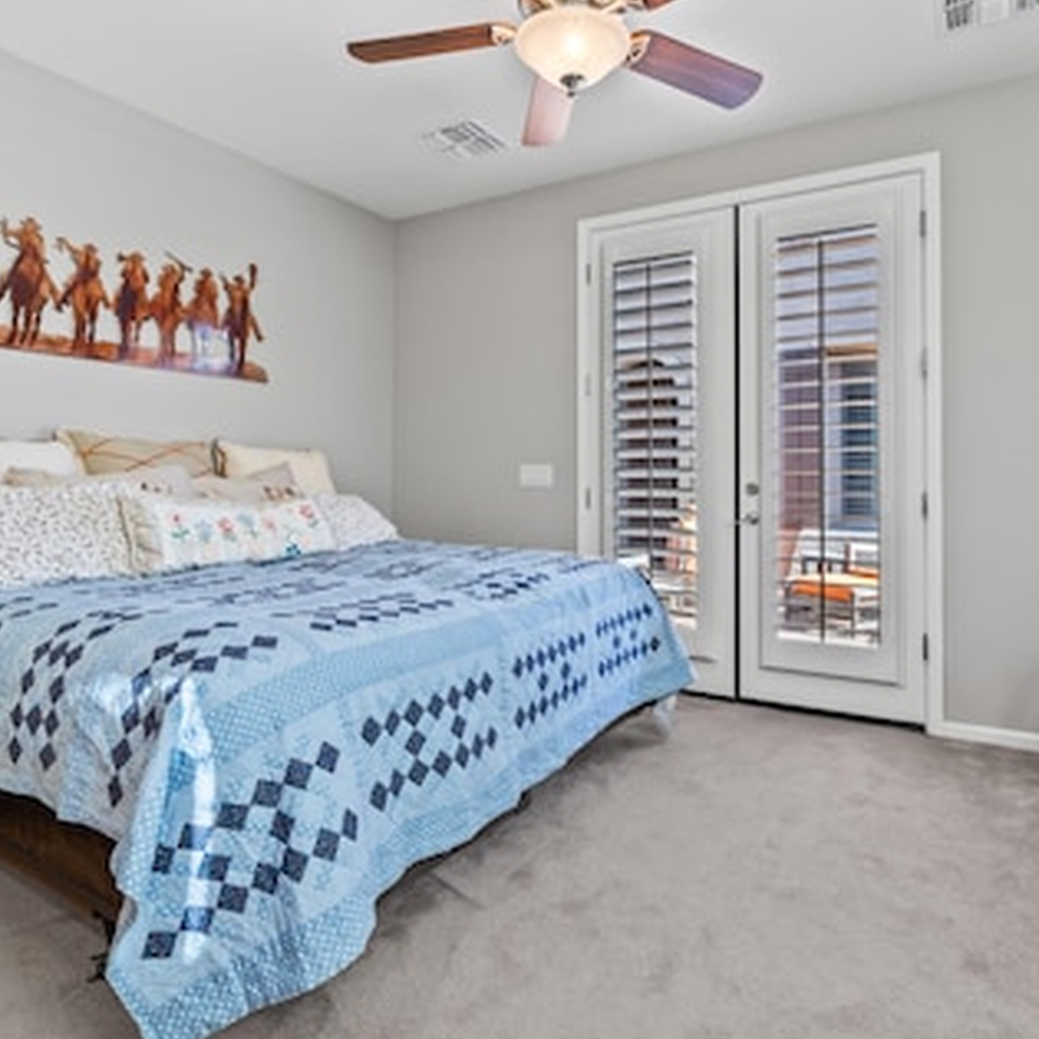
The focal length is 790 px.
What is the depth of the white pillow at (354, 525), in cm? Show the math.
Edge pixels: (310, 497), (398, 539)
Physical size ≈ 43.8 cm
Size in the image = √((398 - 310)² + (539 - 497)²) = 98 px
Distance from the camera = focal length × physical size / size in the image = 790 × 43.8 / 98 = 353.1 cm
